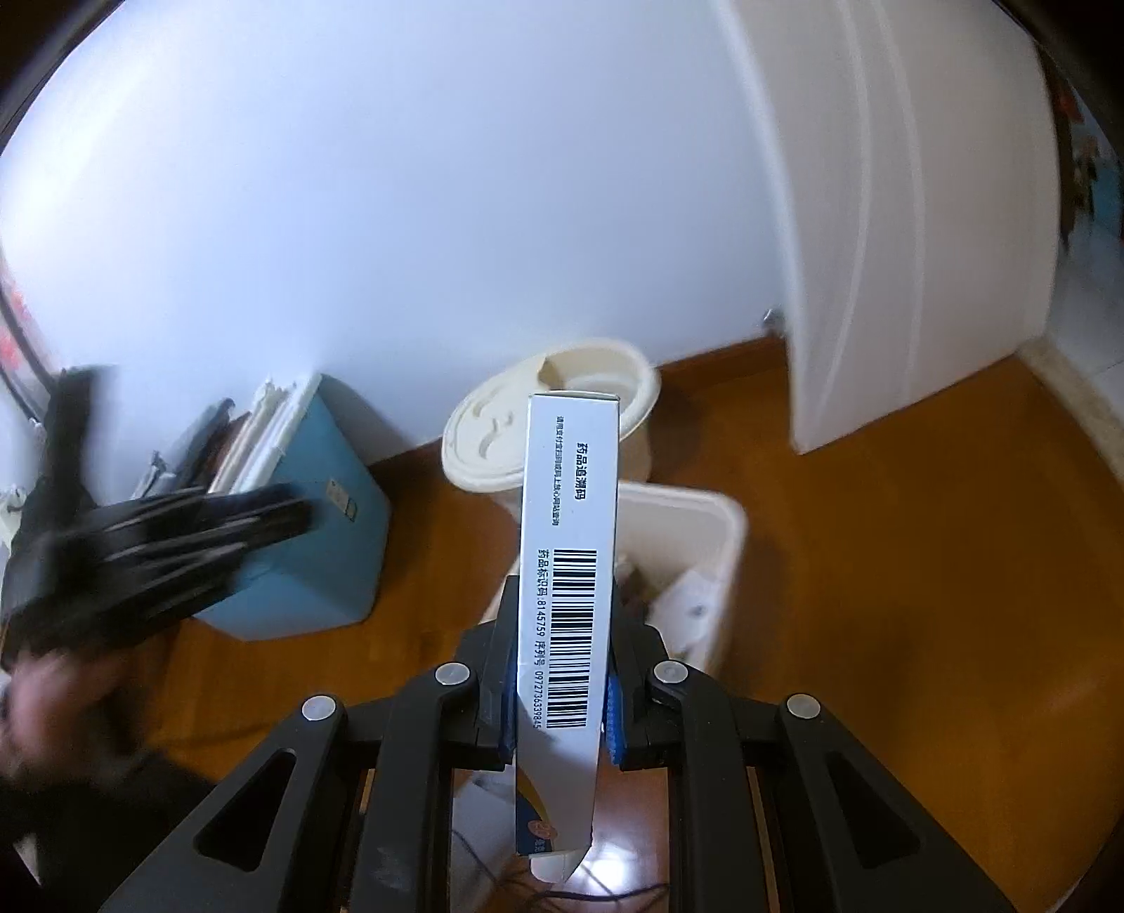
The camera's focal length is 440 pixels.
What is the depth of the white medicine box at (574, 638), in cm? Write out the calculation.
Real size ≈ 1.8 cm
Edges: (519, 635), (609, 640)
Apparent size = √((609 - 519)² + (640 - 635)²) = 90 px
Distance from the camera = focal length × real size / apparent size = 440 × 1.8 / 90 = 8.8 cm
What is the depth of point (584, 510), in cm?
8.2
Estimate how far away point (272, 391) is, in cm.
74.5
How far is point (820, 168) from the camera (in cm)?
34.6
